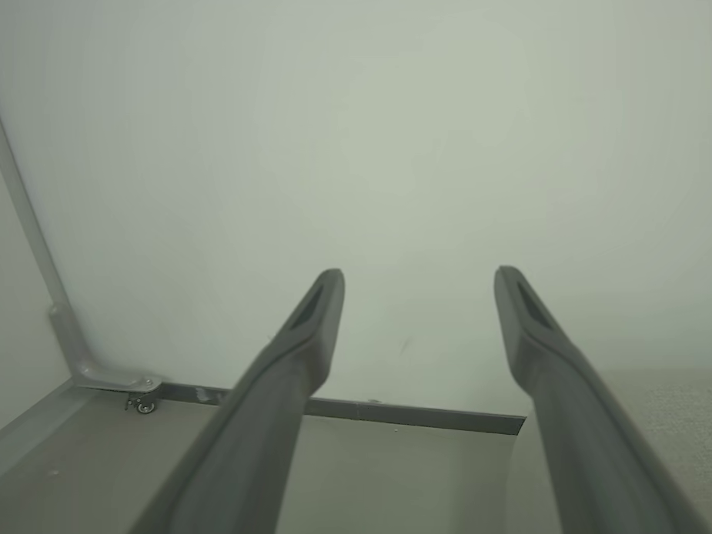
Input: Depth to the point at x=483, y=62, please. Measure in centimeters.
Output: 52.0
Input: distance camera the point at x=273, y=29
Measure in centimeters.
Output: 58.9
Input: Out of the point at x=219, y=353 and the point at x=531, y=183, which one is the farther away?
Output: point at x=219, y=353
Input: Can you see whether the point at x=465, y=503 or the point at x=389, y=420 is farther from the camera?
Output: point at x=389, y=420
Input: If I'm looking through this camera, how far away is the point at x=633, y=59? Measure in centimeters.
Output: 46.5
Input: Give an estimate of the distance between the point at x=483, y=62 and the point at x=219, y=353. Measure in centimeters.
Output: 73.9
